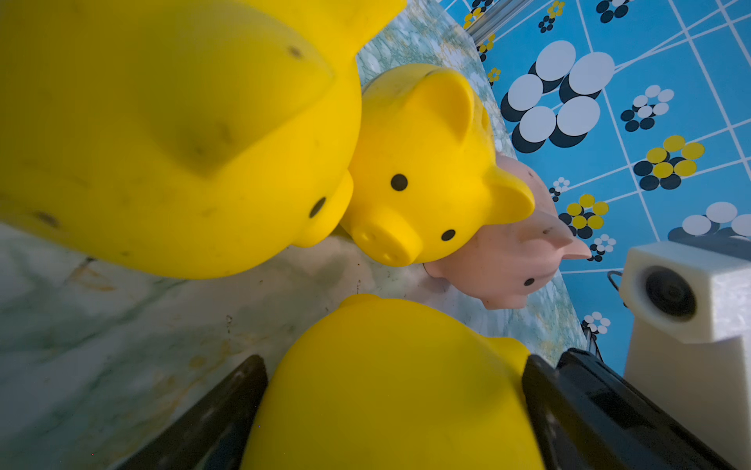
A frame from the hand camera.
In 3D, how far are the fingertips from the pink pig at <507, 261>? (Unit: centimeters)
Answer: 12.1
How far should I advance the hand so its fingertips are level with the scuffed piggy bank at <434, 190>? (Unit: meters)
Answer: 0.053
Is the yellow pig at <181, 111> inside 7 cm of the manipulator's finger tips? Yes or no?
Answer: no
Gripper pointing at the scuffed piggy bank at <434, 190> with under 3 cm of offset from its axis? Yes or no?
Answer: no
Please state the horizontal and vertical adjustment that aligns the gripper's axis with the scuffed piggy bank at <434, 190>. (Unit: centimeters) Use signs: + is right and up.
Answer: [2.2, 4.5]
